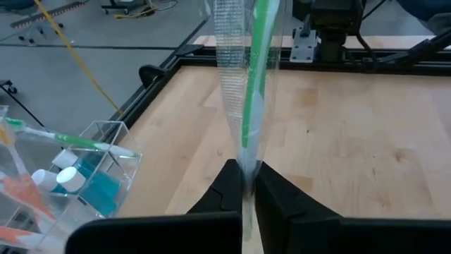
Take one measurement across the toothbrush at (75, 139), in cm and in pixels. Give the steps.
Physical size ≈ 17.2 cm
Endpoints: (8, 123), (137, 154)
Size in the image = √((137 − 8)² + (154 − 123)²) = 133 px
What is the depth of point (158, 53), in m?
2.606
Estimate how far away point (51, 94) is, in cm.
228.7
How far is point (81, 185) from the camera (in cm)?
27.1
